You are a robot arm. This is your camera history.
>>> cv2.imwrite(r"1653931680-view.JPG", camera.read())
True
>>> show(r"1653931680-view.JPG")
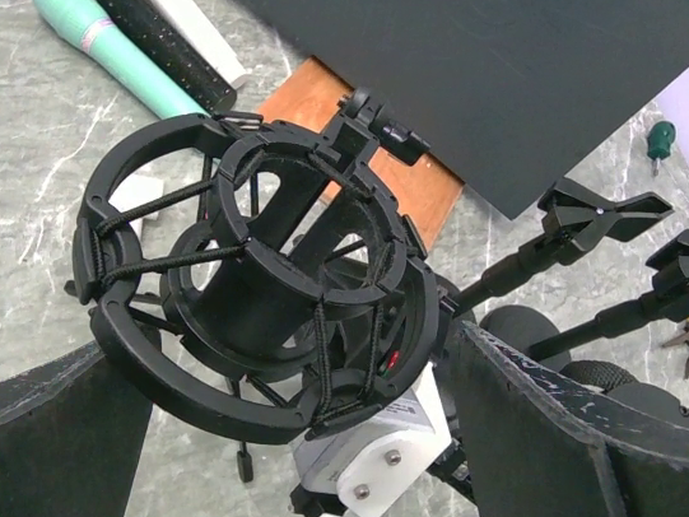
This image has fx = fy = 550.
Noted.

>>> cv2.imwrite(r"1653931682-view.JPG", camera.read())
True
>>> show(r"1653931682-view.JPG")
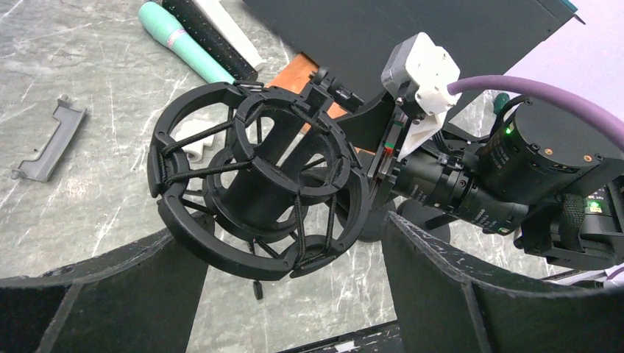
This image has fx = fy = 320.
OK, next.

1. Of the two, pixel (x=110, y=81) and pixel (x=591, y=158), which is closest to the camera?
pixel (x=591, y=158)
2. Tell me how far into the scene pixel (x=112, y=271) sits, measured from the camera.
3.0 inches
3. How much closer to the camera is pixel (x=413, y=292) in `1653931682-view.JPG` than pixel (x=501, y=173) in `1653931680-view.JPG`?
18.6 inches
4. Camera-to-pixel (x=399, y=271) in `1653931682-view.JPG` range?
4.7 inches
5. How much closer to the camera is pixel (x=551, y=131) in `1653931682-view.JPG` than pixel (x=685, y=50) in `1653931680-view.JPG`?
10.3 inches
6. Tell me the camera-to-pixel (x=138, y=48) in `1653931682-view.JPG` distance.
18.9 inches
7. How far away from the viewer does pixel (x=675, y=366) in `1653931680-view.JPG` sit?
25.4 inches
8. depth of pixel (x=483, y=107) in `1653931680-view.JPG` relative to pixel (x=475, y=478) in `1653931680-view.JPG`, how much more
16.6 inches
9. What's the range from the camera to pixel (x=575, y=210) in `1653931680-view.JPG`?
13.4 inches
